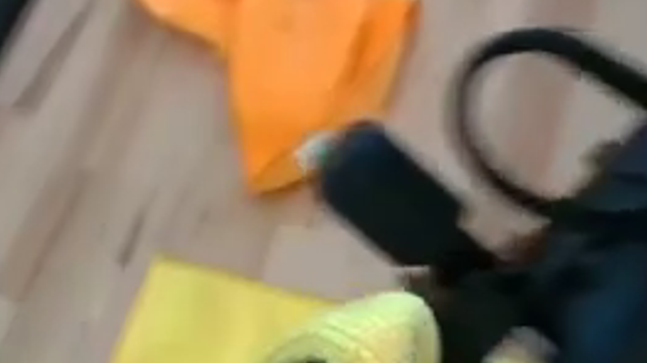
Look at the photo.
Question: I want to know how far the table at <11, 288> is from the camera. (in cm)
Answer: about 44.6 cm

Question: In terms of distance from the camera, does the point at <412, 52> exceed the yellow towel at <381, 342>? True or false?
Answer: true

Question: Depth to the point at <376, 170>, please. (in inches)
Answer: about 8.7 in

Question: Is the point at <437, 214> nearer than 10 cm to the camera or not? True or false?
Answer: false

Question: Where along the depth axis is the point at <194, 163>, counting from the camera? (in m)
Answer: about 0.468 m

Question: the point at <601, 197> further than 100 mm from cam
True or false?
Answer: true

